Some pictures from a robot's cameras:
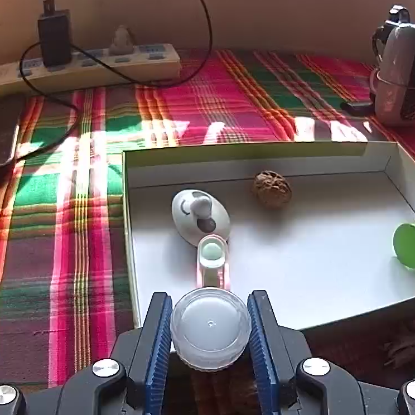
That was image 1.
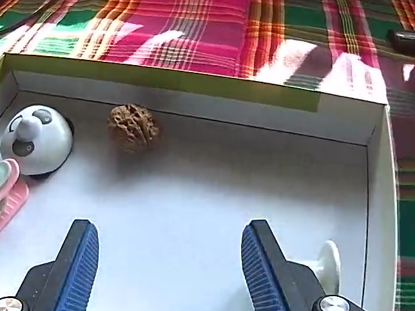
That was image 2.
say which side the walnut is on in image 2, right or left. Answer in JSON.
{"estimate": "left"}

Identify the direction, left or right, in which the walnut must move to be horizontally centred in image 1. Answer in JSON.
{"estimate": "left"}

